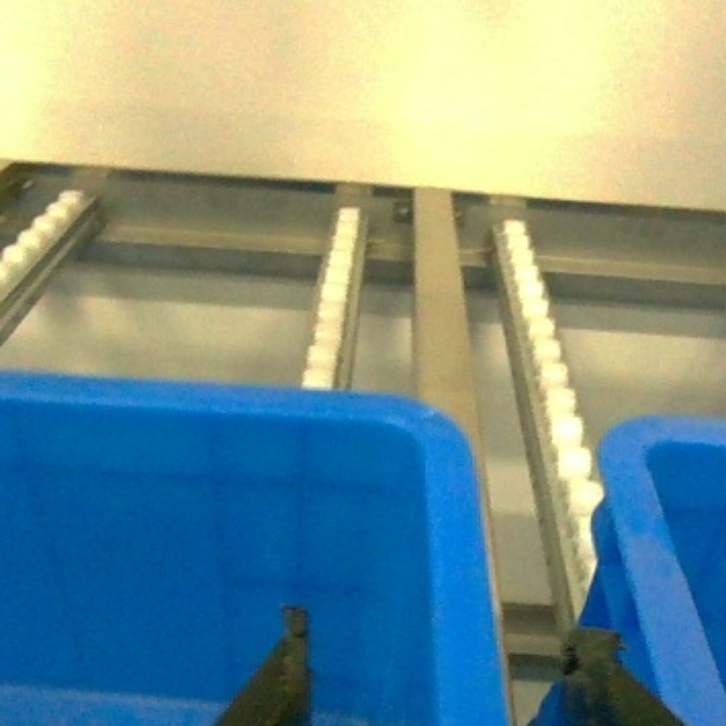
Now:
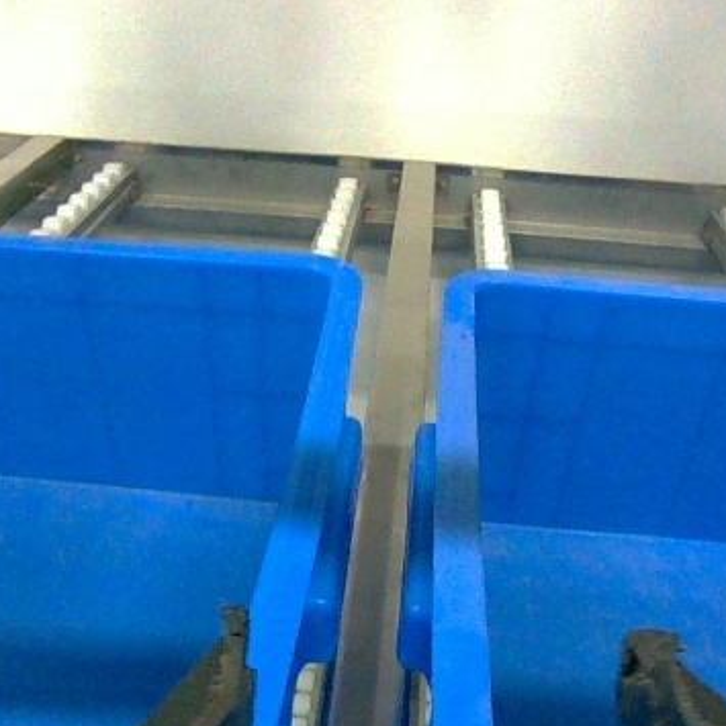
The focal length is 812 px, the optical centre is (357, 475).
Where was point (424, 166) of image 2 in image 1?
[438, 195]
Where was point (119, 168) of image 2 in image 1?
[78, 197]
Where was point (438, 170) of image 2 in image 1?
[454, 199]
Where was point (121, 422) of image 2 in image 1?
[88, 614]
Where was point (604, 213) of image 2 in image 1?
[641, 247]
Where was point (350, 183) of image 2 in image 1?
[352, 214]
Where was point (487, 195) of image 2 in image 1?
[512, 229]
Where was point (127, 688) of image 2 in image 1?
out of view
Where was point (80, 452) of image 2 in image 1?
[29, 649]
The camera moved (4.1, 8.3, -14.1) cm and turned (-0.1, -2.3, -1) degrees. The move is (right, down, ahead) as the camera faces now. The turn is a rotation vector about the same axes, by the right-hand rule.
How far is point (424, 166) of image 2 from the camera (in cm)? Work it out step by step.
In image 1: (438, 195)
Lens distortion: small
With the camera's turn undone = (438, 195) rotated by (0.1, 2.3, 1) degrees = (476, 194)
Parallax in x = 476 - 424 = 52 px
Pixels from centre = 476 - 357 = 119 px
Depth = (focal length * move right - pixels from centre * move ahead) / parallax = (812 * 4.1 - 119 * (-14.1)) / 52 = (3329.2 - (-1677.9)) / 52 = 5007.1 / 52 = 96.3 cm
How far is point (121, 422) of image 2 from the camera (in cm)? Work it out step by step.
In image 1: (88, 614)
Lens distortion: small
With the camera's turn undone = (88, 614) rotated by (0.1, 2.3, 1) degrees = (121, 606)
Parallax in y = 606 - 422 = 184 px
Pixels from centre = 606 - 475 = 131 px
Depth = (focal length * move down - pixels from centre * move ahead) / parallax = (812 * 8.3 - 131 * (-14.1)) / 184 = (6739.6 - (-1847.1)) / 184 = 8586.7 / 184 = 46.7 cm
